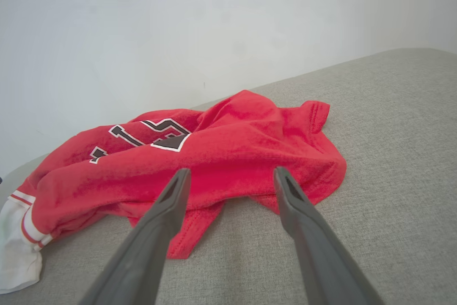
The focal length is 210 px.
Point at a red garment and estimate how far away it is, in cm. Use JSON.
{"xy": [251, 137], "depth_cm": 17.7}
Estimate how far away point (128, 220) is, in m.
0.21
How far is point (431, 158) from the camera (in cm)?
17.4
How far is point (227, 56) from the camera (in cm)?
54.8
